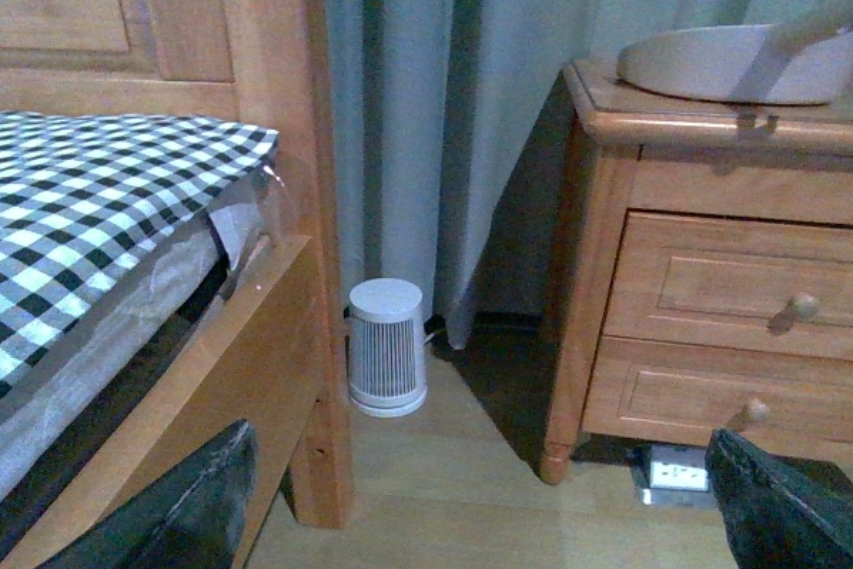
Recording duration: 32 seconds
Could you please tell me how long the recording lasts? 32 seconds
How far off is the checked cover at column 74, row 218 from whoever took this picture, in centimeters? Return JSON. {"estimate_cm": 26.5}
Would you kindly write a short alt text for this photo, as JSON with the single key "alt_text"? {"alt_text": "A small white slatted cylindrical device on the floor between a wooden bed and a wooden cabinet, with a curtain behind."}
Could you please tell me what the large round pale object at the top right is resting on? It is resting on top of the wooden chest of drawers.
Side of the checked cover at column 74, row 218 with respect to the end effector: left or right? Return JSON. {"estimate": "left"}
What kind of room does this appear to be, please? It appears to be a bedroom.
